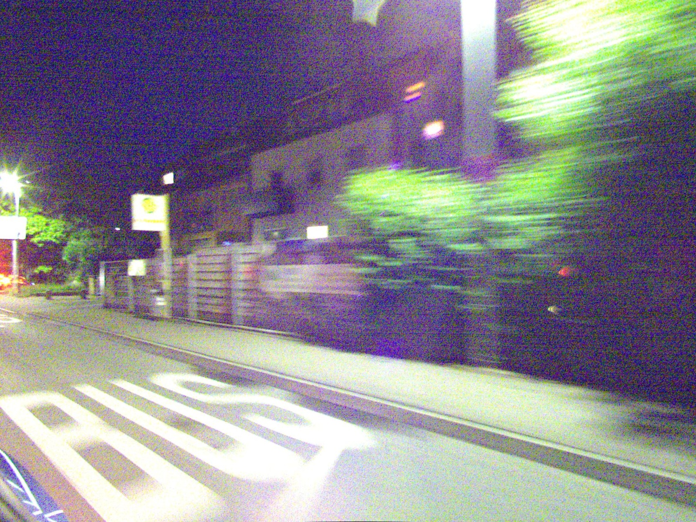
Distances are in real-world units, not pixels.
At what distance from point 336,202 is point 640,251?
1492cm

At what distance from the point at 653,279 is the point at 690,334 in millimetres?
615

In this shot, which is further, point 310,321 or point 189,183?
point 189,183

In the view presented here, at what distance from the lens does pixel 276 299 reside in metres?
9.06

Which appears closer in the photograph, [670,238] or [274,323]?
[670,238]

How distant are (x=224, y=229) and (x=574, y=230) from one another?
2344cm

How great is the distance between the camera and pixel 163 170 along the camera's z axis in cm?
3462

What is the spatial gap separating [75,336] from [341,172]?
1167 centimetres

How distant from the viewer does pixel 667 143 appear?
4109 mm

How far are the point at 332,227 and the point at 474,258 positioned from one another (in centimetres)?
1343

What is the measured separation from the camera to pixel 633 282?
4.68 meters

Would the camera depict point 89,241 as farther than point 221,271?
Yes

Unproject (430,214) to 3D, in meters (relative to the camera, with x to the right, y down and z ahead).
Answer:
(1.21, -0.66, 6.27)

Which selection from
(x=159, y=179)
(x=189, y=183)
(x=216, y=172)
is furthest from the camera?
(x=159, y=179)

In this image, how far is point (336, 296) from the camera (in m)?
7.82

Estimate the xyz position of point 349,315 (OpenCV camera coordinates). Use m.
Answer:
(0.03, 0.93, 7.62)

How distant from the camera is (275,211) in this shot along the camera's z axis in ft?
67.4

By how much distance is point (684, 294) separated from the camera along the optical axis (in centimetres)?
432

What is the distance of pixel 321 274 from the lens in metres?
8.10

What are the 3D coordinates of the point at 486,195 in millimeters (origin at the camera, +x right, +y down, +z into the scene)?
(1818, -837, 5638)

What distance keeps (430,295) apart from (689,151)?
344 cm

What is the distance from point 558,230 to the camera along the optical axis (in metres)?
5.18

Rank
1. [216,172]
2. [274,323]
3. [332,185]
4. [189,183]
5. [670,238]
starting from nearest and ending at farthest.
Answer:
[670,238]
[274,323]
[332,185]
[216,172]
[189,183]
